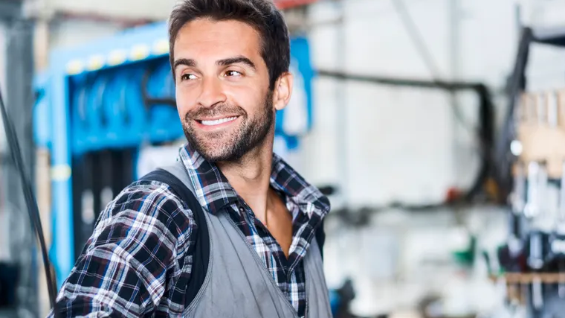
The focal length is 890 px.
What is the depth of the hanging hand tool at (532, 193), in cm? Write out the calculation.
Edge pixels: (531, 161), (531, 218)
True span across the line of sight ≈ 22.1 cm
Span in pixels = 218 − 161 = 57 px
Distance from the camera = focal length × true span / span in pixels = 890 × 22.1 / 57 = 345.1 cm
